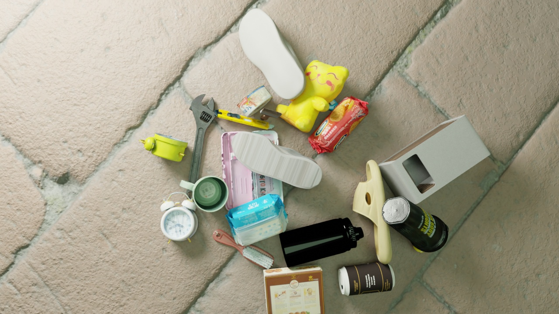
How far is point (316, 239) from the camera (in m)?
0.954
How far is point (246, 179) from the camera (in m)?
1.004
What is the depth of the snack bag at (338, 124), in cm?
102.3
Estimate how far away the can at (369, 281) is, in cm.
100.6
